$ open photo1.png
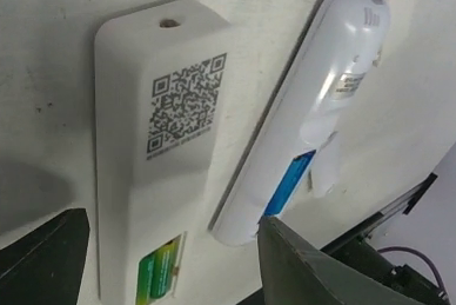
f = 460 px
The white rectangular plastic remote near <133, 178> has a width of 38 millimetres.
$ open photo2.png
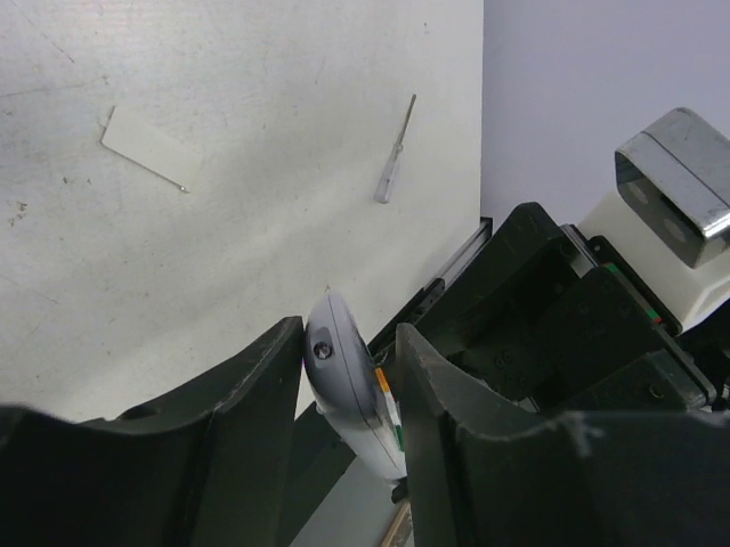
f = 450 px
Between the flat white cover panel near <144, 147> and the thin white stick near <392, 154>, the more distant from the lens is the thin white stick.
